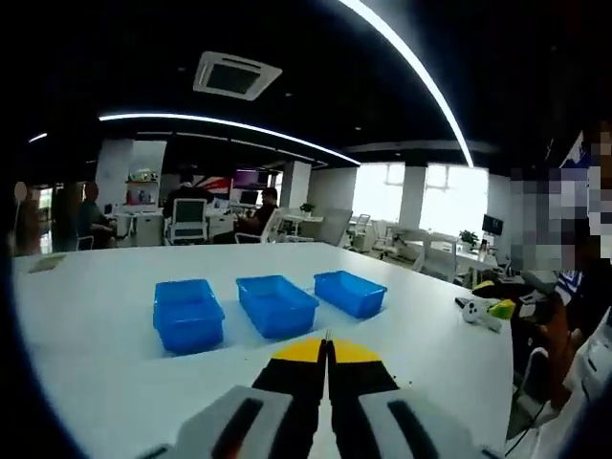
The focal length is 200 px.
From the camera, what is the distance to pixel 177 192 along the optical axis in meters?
1.914

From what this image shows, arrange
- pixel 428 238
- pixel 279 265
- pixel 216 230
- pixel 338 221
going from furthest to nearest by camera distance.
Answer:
pixel 216 230 → pixel 428 238 → pixel 338 221 → pixel 279 265

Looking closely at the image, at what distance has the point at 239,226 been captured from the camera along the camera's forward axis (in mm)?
2252

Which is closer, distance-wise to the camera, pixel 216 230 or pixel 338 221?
pixel 338 221

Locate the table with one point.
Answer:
[86, 316]

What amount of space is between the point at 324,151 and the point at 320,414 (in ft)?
16.708

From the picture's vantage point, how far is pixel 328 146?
4.213m

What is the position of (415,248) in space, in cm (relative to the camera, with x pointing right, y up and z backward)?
(107.5, -0.3, -215.2)

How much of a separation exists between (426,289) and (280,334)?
0.590 metres

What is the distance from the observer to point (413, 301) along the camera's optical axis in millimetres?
562

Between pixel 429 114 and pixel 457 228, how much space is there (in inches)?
92.75

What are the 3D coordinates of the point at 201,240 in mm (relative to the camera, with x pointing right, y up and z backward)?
(-1525, 94, -2238)

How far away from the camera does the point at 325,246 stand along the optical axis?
128.8 cm

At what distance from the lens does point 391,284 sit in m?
0.709

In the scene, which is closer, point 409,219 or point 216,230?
point 216,230

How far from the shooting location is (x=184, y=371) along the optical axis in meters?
0.197

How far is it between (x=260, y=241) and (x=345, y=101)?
2.257m

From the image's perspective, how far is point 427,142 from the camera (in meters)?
3.130
